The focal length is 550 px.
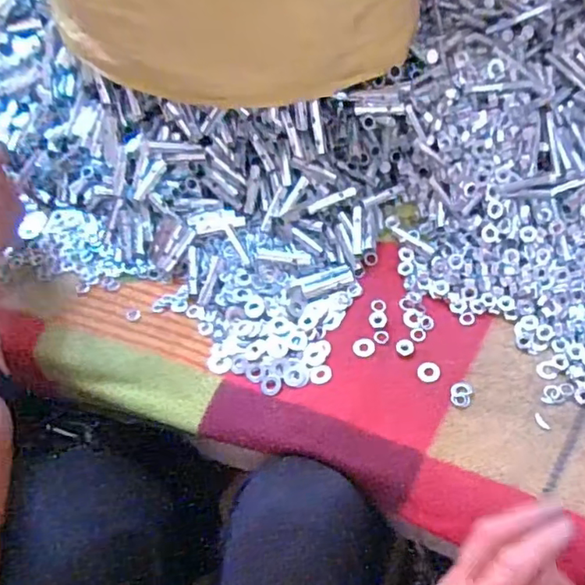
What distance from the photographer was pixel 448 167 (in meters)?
0.473

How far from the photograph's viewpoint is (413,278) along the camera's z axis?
467 millimetres

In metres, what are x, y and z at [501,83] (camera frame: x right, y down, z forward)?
(0.173, -0.165, 0.466)

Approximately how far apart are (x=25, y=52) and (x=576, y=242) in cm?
54.6

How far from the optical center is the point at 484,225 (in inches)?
17.47

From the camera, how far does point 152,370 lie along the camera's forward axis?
479mm

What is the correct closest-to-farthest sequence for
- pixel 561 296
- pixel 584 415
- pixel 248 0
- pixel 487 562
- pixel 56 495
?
pixel 487 562 < pixel 584 415 < pixel 561 296 < pixel 248 0 < pixel 56 495

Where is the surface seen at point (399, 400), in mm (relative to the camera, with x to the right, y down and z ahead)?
(84, 84, 413)

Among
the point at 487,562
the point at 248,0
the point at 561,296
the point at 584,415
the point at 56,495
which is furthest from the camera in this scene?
the point at 56,495

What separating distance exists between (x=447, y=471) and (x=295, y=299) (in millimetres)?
192

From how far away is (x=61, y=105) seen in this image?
2.002 feet

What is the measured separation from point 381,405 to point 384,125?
24.5 cm

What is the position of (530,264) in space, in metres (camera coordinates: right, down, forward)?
(0.194, -0.022, 0.434)

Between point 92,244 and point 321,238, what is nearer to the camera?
point 321,238

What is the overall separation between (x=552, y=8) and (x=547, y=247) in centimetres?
21.9

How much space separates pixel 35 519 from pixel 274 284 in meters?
0.298

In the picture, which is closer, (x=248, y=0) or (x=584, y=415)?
(x=584, y=415)

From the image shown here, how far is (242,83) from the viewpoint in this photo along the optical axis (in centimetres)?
49.3

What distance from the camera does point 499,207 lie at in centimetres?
44.3

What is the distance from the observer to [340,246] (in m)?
0.497

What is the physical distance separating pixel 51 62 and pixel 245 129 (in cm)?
20.8

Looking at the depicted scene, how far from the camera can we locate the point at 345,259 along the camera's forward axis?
0.490m

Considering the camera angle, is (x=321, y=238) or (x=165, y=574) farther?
(x=165, y=574)
